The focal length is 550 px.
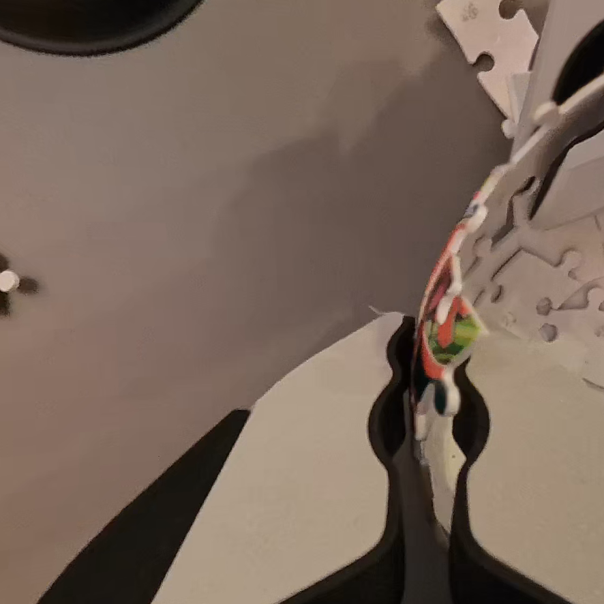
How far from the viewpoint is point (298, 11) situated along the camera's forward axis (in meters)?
0.177

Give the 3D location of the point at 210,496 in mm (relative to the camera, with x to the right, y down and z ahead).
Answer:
(-12, 28, 80)

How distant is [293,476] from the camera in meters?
0.081

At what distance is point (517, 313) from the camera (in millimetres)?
151

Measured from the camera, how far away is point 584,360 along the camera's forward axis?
0.492 ft

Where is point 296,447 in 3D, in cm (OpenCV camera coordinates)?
(0.0, 2.3, 8.6)

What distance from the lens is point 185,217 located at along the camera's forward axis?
17.5 centimetres

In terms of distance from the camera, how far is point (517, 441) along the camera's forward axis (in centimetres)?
8.0

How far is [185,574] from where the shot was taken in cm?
6.9

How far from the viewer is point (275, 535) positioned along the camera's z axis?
0.236 ft

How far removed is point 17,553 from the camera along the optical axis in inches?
6.72

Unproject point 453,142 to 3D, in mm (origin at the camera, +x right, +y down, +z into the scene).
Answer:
(48, -49, 171)
